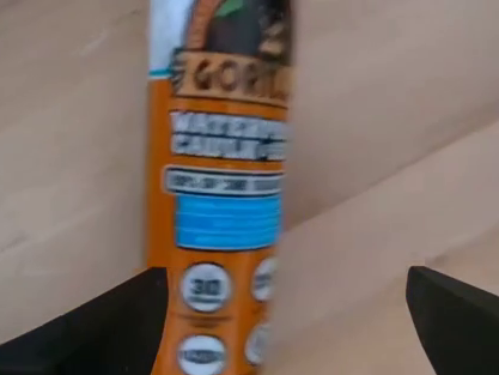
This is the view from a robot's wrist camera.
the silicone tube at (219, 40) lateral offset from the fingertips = Left: 0.02m.
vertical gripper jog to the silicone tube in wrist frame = Up: 0.07m.
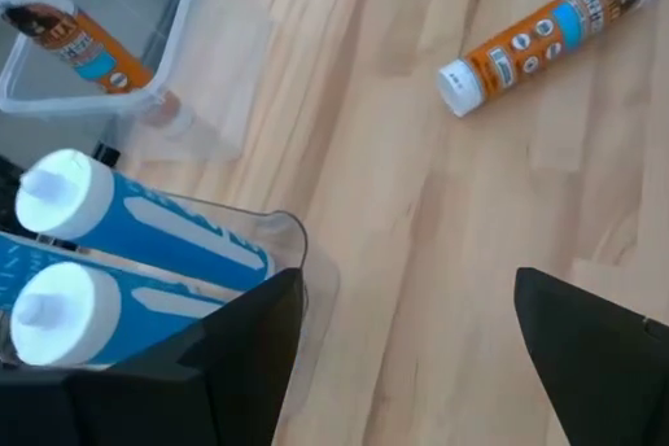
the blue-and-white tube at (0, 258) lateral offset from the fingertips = Left: 0.23m.
